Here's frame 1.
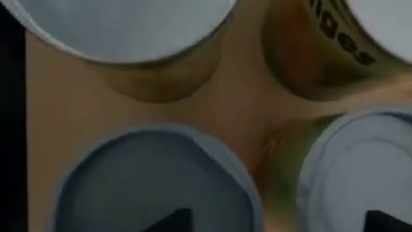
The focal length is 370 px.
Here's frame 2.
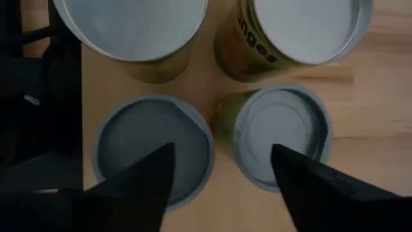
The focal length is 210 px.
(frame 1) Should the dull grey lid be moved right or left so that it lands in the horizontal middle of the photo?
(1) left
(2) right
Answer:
(1)
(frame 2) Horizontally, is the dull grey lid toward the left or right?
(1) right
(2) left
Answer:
(1)
